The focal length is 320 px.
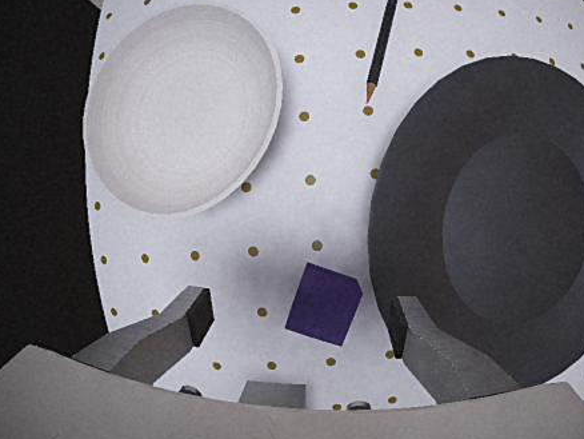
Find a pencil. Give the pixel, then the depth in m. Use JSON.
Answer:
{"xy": [380, 46], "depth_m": 0.181}

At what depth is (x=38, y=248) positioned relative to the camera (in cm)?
31.6

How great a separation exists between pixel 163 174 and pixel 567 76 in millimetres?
300

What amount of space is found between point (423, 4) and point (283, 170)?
0.164 m

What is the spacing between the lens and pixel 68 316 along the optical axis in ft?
1.160

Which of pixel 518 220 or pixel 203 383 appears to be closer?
pixel 518 220

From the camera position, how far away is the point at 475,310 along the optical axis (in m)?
0.188

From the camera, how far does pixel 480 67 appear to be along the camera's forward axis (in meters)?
0.159

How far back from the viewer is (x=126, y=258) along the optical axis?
0.217 metres

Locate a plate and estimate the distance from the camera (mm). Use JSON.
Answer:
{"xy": [507, 215], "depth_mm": 181}

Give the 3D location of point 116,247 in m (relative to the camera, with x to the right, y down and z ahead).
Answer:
(-0.135, 0.023, 0.217)

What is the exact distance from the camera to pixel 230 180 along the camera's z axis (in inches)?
7.01

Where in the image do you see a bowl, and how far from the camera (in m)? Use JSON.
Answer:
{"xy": [182, 110], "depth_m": 0.201}

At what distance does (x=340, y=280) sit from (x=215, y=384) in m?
0.132

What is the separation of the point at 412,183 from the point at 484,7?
0.544ft

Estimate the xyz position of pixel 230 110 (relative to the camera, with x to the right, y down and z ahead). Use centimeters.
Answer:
(-4.2, -7.1, 19.7)

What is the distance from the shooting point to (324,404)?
8.17 inches

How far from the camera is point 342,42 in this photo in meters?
0.190

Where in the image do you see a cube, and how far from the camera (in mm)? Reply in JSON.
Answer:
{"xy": [324, 304], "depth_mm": 168}
